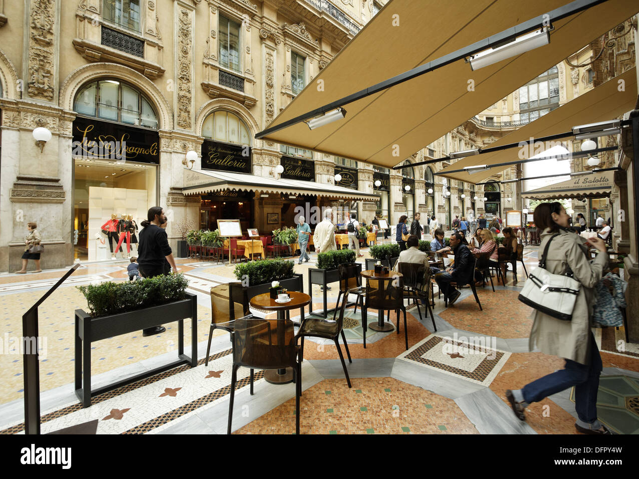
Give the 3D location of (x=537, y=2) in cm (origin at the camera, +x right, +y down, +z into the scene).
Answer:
(236, -256, 318)

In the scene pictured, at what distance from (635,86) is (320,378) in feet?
22.7

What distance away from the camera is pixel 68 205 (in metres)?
9.30

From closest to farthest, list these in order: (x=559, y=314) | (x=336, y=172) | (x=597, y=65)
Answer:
(x=559, y=314)
(x=597, y=65)
(x=336, y=172)

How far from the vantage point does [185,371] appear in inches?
116

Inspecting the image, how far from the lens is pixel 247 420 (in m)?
2.17

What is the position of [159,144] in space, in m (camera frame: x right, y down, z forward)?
(-6.10, -3.64, 11.30)

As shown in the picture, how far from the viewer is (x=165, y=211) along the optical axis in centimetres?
1132

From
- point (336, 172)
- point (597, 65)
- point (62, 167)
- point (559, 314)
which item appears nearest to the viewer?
point (559, 314)

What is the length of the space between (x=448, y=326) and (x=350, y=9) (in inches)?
900

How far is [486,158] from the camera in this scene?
7.33m

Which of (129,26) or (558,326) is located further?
(129,26)

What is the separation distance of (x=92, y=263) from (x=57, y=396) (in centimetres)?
967

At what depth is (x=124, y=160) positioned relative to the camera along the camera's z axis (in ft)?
34.9

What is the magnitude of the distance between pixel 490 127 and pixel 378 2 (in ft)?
69.8

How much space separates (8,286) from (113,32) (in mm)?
8978

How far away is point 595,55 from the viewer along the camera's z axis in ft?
42.4

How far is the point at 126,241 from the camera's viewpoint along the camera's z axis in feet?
38.3

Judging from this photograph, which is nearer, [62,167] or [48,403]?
[48,403]

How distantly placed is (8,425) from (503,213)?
143 ft

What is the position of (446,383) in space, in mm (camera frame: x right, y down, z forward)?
(1142, 1298, 2649)

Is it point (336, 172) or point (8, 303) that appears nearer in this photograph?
point (8, 303)

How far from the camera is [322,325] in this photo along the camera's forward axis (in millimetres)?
2884
